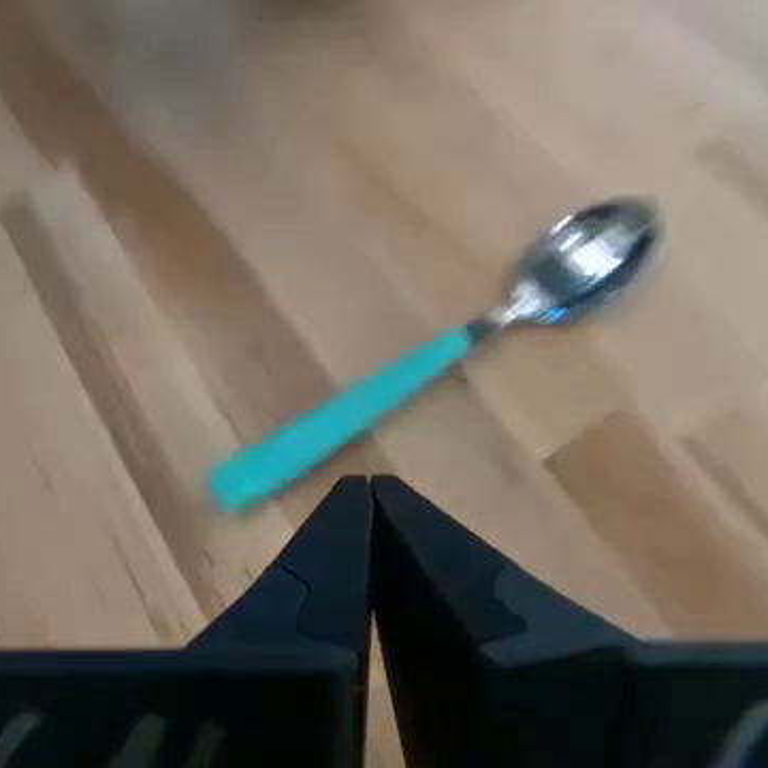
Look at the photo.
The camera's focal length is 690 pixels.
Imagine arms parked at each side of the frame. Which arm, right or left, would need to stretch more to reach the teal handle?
right
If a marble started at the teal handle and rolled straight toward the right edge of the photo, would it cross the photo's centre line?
yes
